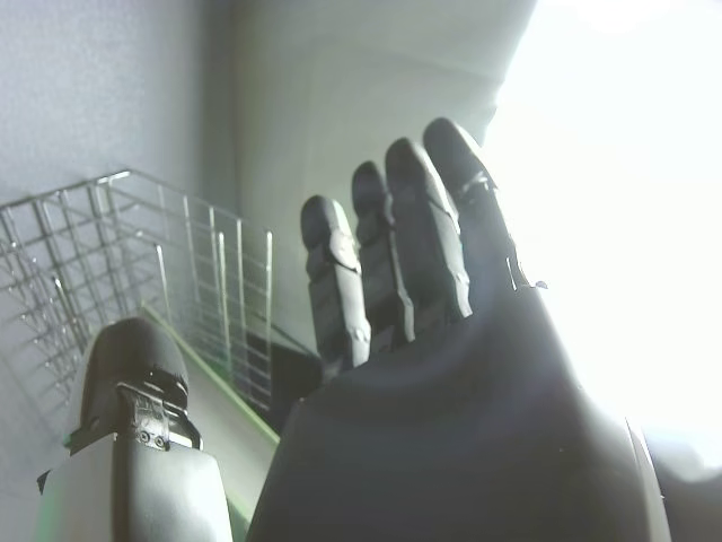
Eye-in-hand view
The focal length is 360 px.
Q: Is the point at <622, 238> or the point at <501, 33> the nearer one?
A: The point at <501, 33>.
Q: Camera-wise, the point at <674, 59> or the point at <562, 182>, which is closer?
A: The point at <674, 59>.
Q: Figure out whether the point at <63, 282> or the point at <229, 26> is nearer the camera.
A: The point at <63, 282>.
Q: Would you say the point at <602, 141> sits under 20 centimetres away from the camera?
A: No.
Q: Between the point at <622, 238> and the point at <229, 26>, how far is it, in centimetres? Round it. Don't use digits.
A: Forty-seven centimetres.
